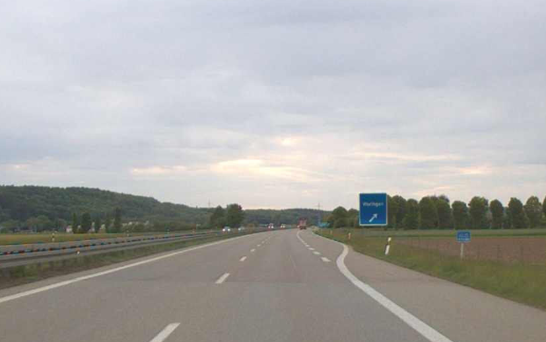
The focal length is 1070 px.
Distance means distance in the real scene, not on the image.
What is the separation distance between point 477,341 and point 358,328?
223 centimetres

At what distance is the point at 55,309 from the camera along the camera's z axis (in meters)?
19.1

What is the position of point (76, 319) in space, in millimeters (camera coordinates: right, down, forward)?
(-3146, 2265, 17102)

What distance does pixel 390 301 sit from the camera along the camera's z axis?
21.7 meters

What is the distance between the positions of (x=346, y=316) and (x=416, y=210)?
22146mm

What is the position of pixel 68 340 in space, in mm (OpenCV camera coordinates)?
(-2669, 2111, 13931)

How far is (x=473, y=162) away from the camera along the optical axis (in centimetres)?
3965

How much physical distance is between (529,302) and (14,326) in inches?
434

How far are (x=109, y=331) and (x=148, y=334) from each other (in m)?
0.60

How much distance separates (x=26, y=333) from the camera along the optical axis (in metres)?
14.9

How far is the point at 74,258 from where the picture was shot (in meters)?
40.4

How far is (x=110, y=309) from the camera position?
19224 mm

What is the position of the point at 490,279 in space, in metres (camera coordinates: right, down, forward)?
(5.70, 2.71, 27.77)

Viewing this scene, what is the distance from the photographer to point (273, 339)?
569 inches

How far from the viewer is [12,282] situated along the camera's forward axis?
27092mm

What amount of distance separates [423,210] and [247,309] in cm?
2123

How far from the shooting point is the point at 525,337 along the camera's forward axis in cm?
1474
